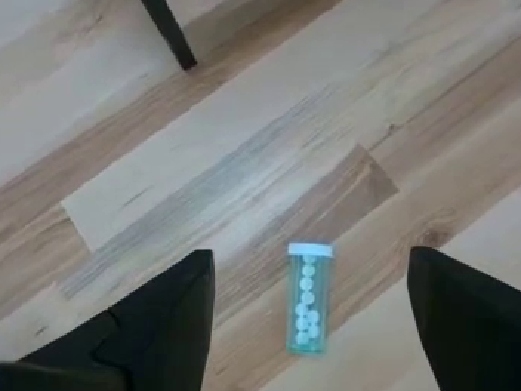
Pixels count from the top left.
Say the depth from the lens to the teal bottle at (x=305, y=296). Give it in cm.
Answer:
Roughly 28.4 centimeters.
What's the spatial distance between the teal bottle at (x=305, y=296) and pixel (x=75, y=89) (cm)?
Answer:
approx 21.9 centimeters
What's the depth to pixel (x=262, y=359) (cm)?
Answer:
It's about 29.3 centimeters away.
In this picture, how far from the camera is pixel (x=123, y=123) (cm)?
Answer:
I'd say 33.7 centimeters.
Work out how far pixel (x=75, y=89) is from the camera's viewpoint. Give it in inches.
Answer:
13.6 inches or so.
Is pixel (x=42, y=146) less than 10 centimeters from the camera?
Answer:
No.
